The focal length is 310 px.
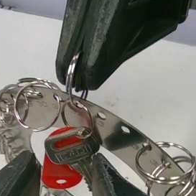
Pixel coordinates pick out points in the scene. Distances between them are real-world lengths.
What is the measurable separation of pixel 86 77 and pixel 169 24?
71 mm

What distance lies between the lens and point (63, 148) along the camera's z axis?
13.6 centimetres

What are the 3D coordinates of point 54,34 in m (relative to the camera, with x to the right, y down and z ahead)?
(-0.119, -0.170, 0.854)

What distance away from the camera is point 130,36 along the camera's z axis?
5.79 inches

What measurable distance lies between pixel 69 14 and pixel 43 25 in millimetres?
790

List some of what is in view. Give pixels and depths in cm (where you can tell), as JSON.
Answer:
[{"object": "red tag", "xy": [59, 170], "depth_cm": 13.9}, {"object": "silver key", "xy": [72, 151], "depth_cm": 13.6}, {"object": "band", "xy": [123, 134]}]

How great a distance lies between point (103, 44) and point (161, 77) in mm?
611

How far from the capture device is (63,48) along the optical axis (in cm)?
12.7

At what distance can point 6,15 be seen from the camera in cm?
93.4

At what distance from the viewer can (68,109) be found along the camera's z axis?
0.134 m

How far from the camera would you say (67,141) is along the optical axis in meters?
0.136

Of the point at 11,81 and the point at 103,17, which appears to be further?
the point at 11,81

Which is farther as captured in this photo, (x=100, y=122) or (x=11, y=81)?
(x=11, y=81)

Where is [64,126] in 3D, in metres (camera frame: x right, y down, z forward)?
(-0.015, 0.013, 0.138)

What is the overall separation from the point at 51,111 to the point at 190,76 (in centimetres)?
62.6

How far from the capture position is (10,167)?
114mm

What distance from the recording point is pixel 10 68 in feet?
2.490

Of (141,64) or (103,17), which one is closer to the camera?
(103,17)
